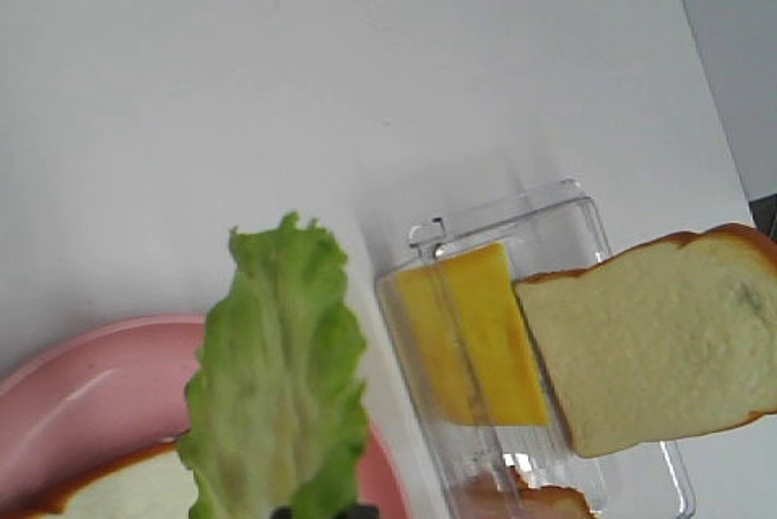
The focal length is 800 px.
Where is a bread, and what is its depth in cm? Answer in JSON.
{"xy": [681, 339], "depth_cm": 40.6}
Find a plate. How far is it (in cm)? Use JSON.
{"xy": [103, 396], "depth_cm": 31.0}
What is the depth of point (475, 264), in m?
0.348
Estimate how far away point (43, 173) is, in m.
0.318
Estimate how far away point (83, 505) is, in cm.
28.0
